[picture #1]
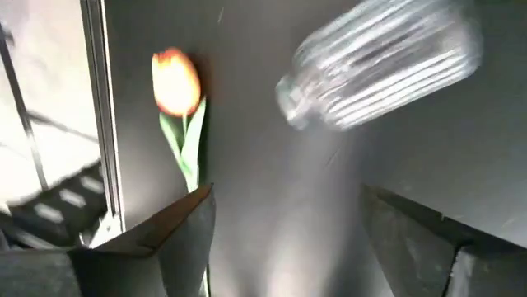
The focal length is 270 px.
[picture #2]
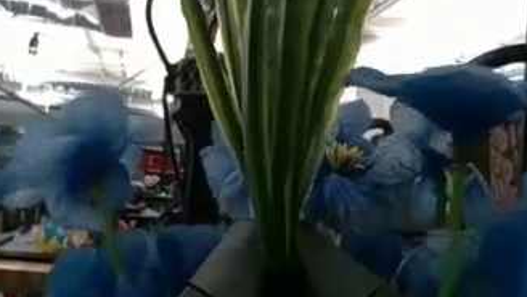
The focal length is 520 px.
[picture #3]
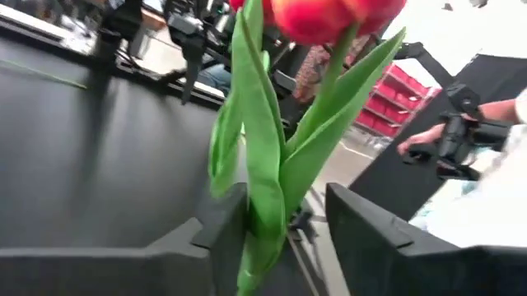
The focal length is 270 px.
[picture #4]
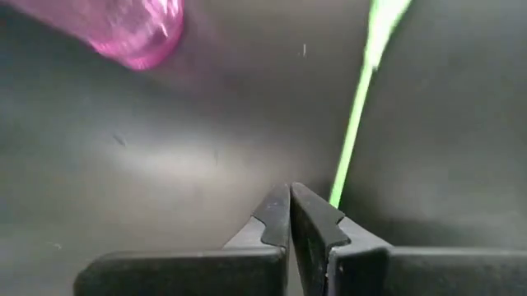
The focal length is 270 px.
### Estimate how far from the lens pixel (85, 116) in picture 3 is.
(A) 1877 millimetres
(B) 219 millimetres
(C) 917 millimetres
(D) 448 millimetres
(D) 448 millimetres

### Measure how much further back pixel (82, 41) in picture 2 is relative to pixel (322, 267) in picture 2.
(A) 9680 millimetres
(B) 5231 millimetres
(B) 5231 millimetres

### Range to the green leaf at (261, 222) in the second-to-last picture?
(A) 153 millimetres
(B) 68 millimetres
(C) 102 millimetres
(C) 102 millimetres

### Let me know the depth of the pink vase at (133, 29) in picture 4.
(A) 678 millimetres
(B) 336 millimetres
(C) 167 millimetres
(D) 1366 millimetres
(C) 167 millimetres

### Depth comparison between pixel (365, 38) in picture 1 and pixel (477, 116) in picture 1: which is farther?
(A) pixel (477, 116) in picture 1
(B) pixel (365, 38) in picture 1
(A) pixel (477, 116) in picture 1

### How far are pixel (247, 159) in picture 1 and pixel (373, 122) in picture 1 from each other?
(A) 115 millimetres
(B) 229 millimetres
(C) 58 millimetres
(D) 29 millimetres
(A) 115 millimetres

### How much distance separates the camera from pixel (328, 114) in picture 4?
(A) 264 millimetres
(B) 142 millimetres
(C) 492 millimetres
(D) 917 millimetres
(B) 142 millimetres

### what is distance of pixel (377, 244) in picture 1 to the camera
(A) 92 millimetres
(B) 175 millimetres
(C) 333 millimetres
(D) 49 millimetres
(A) 92 millimetres

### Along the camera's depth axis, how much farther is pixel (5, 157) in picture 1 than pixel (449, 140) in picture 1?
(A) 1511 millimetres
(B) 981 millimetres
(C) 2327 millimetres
(A) 1511 millimetres

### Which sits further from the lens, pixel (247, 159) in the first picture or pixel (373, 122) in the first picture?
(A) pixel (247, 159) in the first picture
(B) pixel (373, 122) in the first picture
(A) pixel (247, 159) in the first picture

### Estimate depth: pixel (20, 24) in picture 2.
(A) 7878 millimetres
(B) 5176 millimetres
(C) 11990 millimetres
(B) 5176 millimetres

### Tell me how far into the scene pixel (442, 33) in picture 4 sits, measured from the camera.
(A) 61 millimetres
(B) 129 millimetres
(B) 129 millimetres

